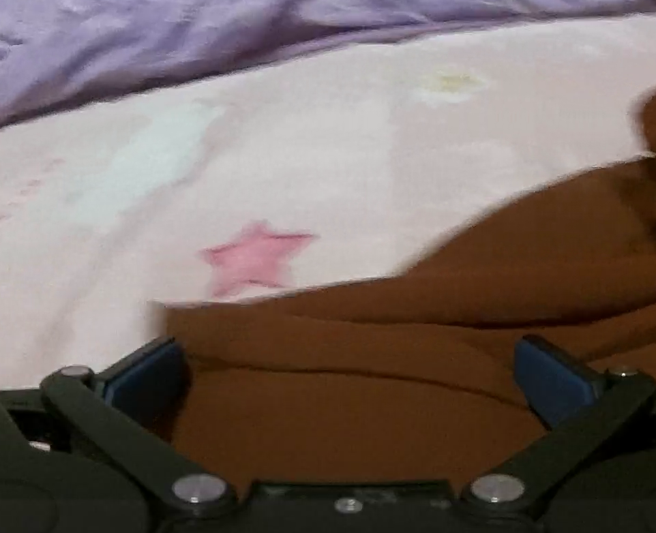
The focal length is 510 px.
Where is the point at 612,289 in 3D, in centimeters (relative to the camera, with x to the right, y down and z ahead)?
(9.1, 0.9, 14.6)

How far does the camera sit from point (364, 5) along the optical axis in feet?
1.324

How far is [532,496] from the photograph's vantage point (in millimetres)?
58

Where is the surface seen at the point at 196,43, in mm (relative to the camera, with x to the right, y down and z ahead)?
(-118, -193, 408)

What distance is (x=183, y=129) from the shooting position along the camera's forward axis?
344mm

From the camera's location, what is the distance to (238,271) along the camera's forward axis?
9.12 inches

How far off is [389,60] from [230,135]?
0.138m

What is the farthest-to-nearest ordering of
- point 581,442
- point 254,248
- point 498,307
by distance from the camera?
1. point 254,248
2. point 498,307
3. point 581,442

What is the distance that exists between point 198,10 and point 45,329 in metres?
0.339

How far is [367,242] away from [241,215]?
73mm

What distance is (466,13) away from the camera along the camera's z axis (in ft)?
1.282

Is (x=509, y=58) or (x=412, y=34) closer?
(x=509, y=58)

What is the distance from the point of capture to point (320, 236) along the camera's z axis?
23.8 centimetres

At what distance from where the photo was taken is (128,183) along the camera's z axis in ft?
1.012

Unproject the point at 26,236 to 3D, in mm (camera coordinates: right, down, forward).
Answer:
(-195, -15, 288)

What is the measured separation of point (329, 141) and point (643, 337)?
21.1cm

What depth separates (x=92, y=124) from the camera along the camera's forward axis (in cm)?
39.4

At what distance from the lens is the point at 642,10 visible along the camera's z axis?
1.198 feet

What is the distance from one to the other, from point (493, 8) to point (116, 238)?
13.96 inches

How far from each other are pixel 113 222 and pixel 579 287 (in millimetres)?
245

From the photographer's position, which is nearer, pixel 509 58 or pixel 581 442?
pixel 581 442

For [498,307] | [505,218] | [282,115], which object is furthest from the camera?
[282,115]

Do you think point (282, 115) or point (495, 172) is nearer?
point (495, 172)
